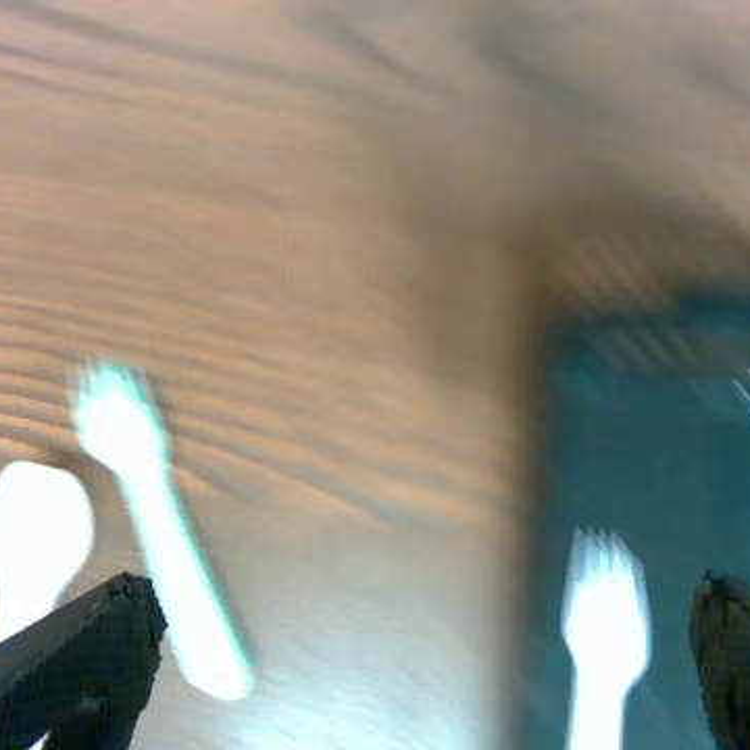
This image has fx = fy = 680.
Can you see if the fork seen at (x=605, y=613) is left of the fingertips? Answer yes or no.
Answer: No
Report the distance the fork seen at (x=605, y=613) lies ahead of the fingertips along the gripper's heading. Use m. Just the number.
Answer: 0.148
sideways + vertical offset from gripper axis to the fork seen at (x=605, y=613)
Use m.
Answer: right 0.082 and down 0.151
